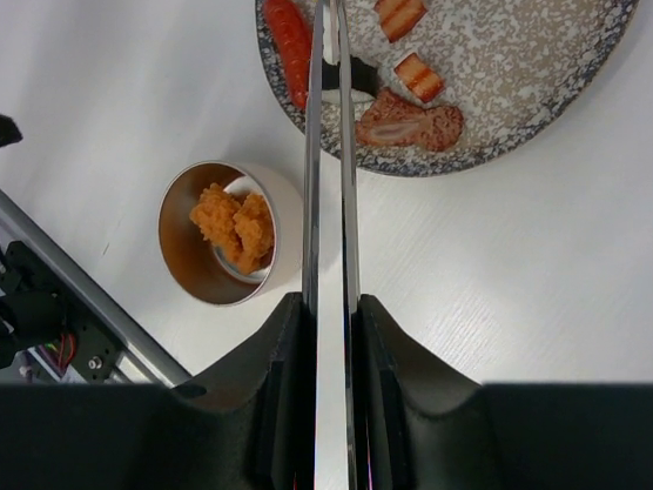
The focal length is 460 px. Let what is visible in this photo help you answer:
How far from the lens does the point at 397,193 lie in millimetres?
361

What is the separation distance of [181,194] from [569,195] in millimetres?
297

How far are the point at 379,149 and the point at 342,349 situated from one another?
0.172 m

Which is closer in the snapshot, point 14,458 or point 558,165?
point 14,458

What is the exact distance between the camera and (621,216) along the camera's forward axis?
0.300 m

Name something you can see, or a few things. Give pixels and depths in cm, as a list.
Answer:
- red sausage (290, 32): 34.5 cm
- speckled plate (519, 60): 30.9 cm

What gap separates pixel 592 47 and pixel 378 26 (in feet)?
0.486

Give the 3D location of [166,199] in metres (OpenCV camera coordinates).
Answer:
(-0.131, -0.037, 0.377)

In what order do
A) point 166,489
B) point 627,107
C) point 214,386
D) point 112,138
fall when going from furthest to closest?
point 112,138 > point 627,107 > point 214,386 > point 166,489

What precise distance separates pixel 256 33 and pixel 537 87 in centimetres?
22.0

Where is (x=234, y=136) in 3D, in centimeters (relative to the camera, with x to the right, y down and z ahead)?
(-8.3, -9.8, 41.7)

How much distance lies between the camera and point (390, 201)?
36.5cm

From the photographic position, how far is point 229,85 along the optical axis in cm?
41.3

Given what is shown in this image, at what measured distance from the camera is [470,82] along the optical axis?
323 mm

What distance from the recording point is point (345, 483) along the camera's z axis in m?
0.413

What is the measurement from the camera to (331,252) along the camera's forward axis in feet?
1.282

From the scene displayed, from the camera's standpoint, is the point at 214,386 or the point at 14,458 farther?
the point at 214,386

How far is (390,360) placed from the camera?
9.0 centimetres
